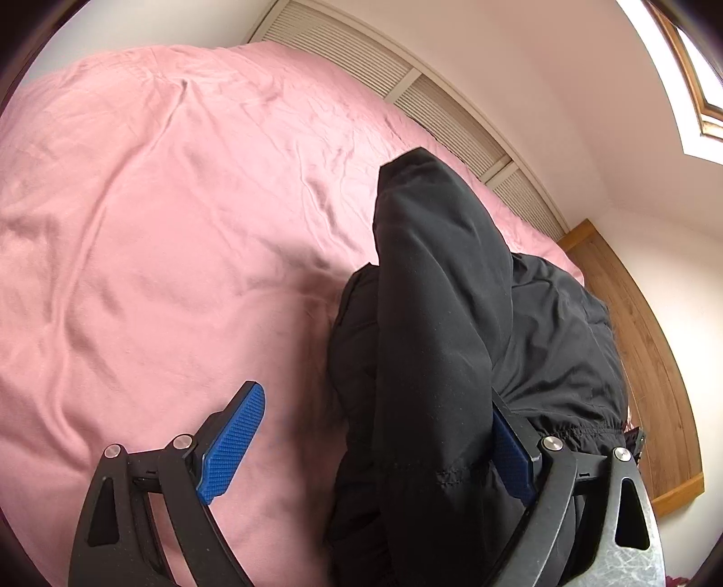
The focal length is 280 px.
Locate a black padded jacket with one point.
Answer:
(443, 325)

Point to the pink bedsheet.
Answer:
(158, 253)

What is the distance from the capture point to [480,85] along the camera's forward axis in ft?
3.277

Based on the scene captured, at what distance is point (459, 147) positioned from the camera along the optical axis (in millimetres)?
1316

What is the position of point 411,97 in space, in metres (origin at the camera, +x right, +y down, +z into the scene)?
(0.226, -1.071, 1.119)

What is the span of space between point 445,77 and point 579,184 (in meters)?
1.104

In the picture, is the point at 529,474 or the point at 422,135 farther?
the point at 422,135

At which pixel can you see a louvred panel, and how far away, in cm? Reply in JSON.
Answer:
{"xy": [434, 104], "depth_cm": 113.9}

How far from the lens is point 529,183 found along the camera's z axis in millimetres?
1388

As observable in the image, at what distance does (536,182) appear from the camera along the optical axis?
4.504 feet

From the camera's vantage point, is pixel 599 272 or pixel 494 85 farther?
pixel 599 272

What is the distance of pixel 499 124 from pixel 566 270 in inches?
33.59

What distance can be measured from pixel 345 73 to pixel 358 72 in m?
0.344

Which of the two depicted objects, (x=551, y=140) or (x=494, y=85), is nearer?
(x=494, y=85)

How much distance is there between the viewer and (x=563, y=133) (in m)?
1.085

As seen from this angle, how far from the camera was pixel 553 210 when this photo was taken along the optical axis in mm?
1493

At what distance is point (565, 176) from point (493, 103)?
67.8 cm

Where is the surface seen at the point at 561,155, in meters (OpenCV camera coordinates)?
(1.169, -0.914, 1.190)

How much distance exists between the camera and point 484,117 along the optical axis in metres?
1.133

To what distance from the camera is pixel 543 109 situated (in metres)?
1.006
